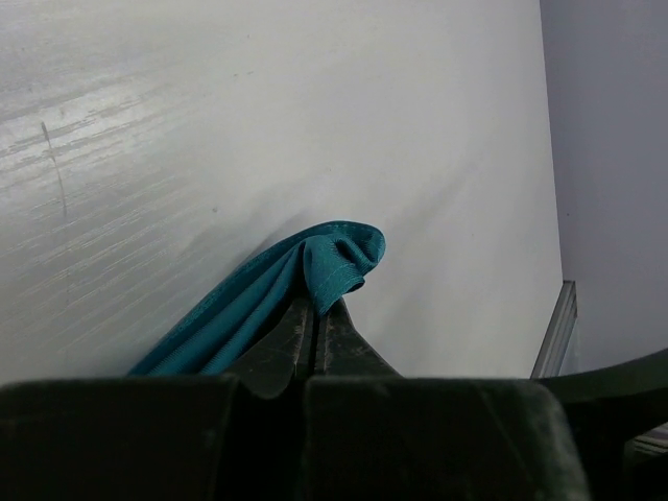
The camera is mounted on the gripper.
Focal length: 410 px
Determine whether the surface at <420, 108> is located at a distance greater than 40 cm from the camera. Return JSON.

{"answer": false}

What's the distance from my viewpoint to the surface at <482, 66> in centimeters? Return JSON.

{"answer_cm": 32.3}

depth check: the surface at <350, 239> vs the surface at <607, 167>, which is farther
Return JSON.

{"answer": "surface at <607, 167>"}

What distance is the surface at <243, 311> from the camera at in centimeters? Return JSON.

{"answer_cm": 13.5}

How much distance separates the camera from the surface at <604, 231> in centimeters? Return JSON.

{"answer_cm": 58.0}

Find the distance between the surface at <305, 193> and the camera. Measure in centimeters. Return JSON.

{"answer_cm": 17.1}

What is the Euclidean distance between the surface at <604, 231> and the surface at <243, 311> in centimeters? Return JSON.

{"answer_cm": 61.1}

